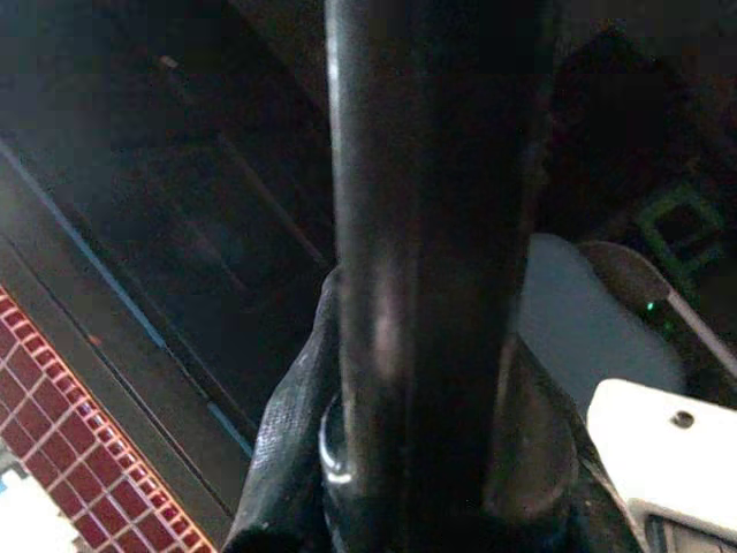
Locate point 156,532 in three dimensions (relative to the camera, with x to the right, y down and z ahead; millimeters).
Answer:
(-245, 296, 536)

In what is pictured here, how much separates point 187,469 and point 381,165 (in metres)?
0.623

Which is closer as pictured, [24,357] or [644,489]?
[644,489]

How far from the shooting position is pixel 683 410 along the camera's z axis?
0.107 metres

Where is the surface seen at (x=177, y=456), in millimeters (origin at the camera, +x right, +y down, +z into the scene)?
(-236, 224, 574)

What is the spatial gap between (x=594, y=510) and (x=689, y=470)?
0.209 ft

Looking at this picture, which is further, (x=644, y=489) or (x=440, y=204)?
(x=644, y=489)

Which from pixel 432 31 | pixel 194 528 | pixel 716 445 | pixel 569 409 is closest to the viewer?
pixel 432 31

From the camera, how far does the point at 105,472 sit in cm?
56.6

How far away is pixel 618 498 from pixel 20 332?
734mm

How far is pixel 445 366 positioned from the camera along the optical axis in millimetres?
54

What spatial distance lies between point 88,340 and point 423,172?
68.2 centimetres

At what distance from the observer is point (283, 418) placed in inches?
2.49

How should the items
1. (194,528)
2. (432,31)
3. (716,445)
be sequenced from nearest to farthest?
(432,31)
(716,445)
(194,528)

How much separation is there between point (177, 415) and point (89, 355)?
0.135 m

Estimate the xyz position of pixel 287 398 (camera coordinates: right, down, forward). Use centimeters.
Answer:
(-1.2, 1.7, 6.6)

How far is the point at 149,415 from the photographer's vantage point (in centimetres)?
58.5

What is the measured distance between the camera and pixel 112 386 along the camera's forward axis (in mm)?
586

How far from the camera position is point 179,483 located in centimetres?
55.3

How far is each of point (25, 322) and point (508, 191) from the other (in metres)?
0.719

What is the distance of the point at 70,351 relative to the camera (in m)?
0.597

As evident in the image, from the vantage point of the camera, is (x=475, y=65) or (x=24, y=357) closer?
(x=475, y=65)

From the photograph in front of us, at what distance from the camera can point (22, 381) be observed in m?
0.618
